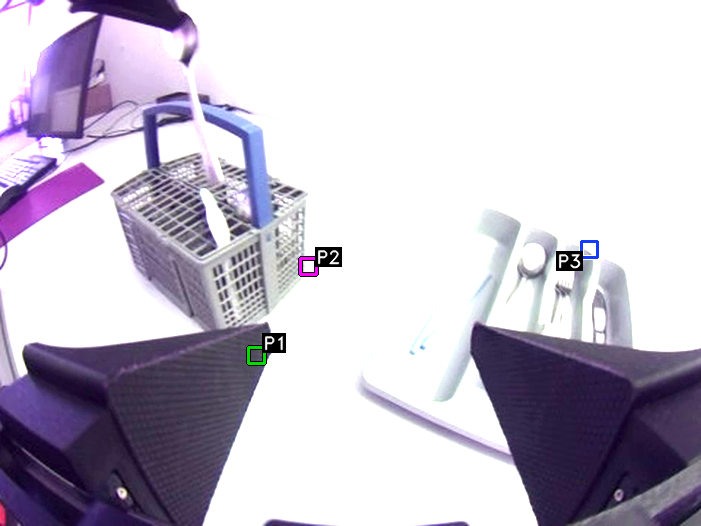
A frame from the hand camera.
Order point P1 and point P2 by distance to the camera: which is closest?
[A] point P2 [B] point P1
[B] point P1

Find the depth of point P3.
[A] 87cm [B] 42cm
[B] 42cm

